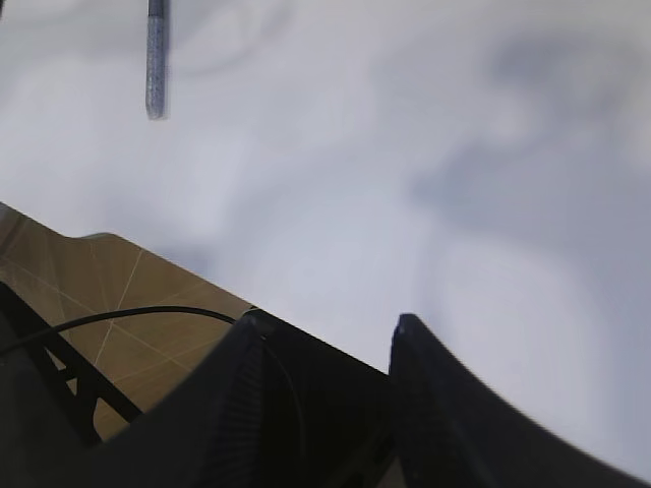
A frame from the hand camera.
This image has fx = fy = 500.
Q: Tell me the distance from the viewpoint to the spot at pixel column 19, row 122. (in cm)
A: I'd say 53.5 centimetres.
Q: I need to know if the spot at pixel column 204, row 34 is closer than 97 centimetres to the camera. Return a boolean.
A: True
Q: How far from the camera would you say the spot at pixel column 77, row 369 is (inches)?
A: Approximately 22.0 inches.
